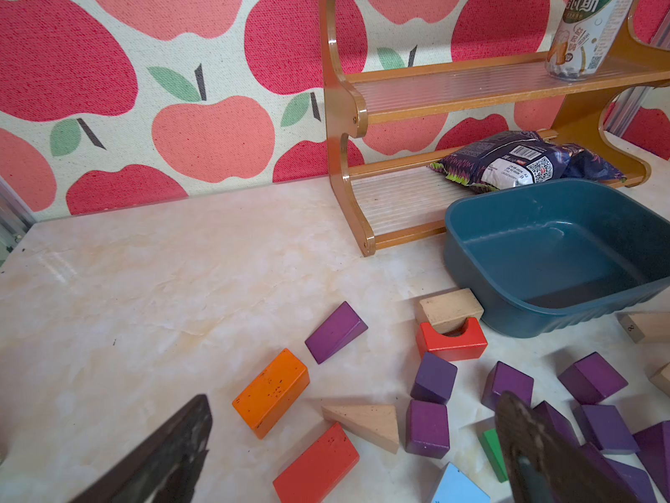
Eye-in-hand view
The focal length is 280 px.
you're the gripper. is the orange block at column 266, row 399 less than 14 inches from your fingertips?
Answer: yes
What lateral and vertical jog brings the TCP onto the line toward the light-blue block at column 453, row 483?
Answer: To line the gripper up with the light-blue block at column 453, row 483, it should move 2.8 inches right and 5.3 inches down.
Which side of the fingers is the plain wood block at column 369, row 421 on, and how far over?
Answer: Taken left-right from the claw, the plain wood block at column 369, row 421 is located 0.6 inches right.
Determine if the end effector, advanced 0.9 inches along its pointing direction, would still be short of the light-blue block at column 453, row 483.
Answer: yes
I'm the arm. In my wrist camera, how far is the plain wood block at column 369, row 421 above or below where I'm pointing?
Answer: The up/down offset of the plain wood block at column 369, row 421 from the tool axis, in the gripper's own frame, is 4.9 inches down.
Please report the distance between the lens and the plain wood block at column 369, row 421.
Answer: The depth at the plain wood block at column 369, row 421 is 8.6 inches.
